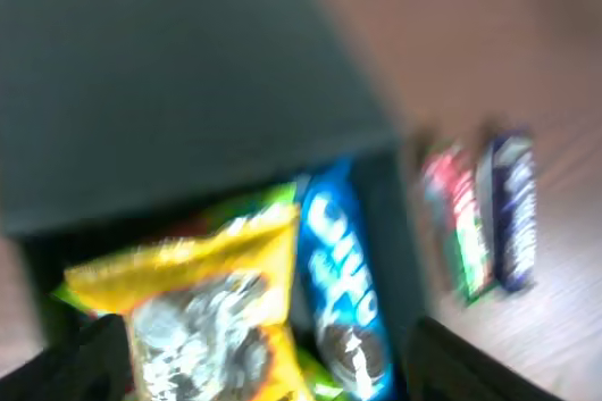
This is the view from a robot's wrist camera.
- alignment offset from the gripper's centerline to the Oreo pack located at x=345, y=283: 2 inches right / 3 inches down
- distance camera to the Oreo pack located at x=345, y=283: 9 inches
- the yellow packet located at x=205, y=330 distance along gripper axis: 3 inches
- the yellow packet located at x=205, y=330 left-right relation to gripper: Left
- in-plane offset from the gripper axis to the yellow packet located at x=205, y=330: 1 inch to the left, then 3 inches down
